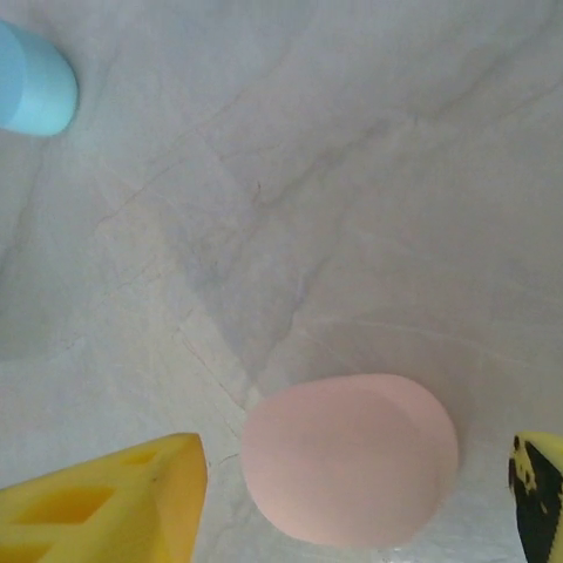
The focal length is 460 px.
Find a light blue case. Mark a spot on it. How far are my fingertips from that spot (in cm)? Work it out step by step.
Where the fingertips would meet: pixel (356, 457), depth ≈ 9.3 cm
Light blue case: pixel (27, 81), depth ≈ 19.1 cm
Forward = object depth - fingertip depth = 19.1 - 9.3 = 9.8 cm
Right of the fingertips ≈ -13.6 cm
Down from the fingertips ≈ -12.0 cm
Straight-line distance = sqrt(forward^2 + right^2 + down^2) = sqrt(9.8^2 + (-13.6)^2 + (-12.0)^2) = 20.6 cm
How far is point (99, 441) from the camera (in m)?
0.211
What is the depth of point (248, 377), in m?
0.162
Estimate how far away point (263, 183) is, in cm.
15.6
